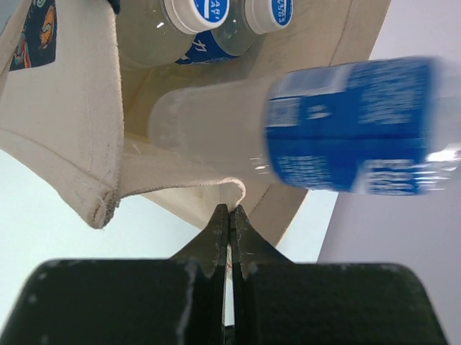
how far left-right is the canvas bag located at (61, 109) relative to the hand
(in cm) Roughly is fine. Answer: left by 7
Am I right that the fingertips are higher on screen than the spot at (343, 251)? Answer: Yes.
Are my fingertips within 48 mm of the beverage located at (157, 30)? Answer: No.
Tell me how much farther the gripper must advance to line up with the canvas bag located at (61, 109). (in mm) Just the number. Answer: 13
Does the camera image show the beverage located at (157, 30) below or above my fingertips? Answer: Above.
